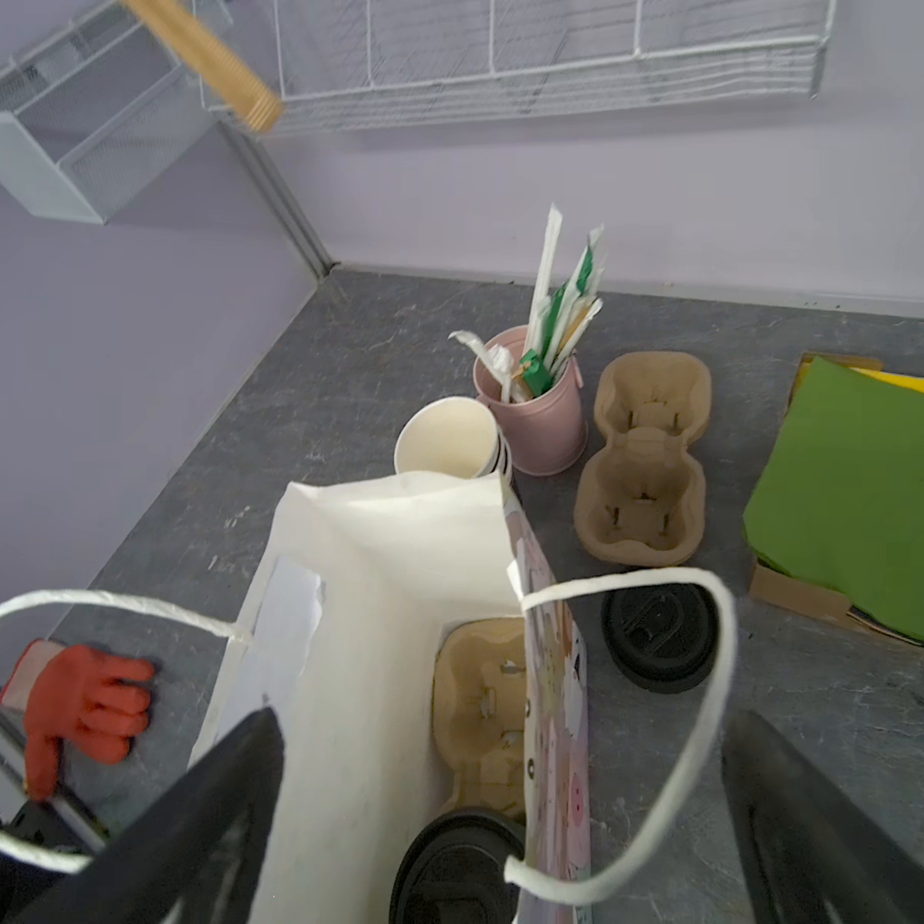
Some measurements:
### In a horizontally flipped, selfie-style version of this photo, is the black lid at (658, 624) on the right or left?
left

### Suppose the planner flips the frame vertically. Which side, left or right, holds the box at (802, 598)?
right

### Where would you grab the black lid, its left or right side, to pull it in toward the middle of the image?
left

